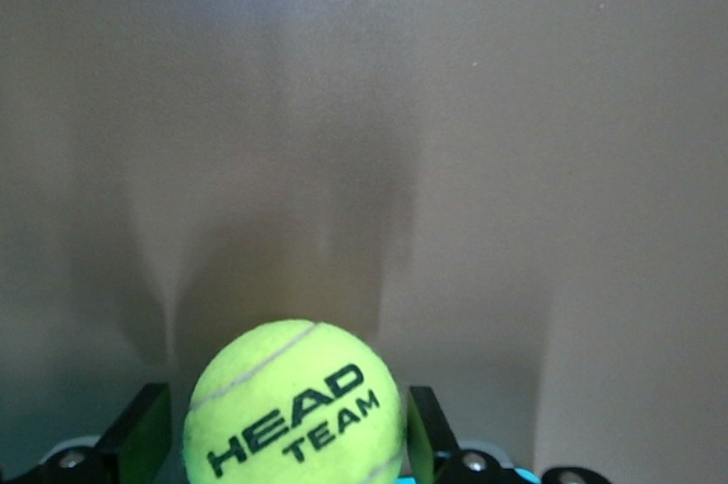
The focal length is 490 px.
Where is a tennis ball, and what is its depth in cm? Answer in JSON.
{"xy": [294, 420], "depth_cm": 12.9}
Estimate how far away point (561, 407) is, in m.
0.20
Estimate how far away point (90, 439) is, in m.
0.18
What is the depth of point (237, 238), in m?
0.17
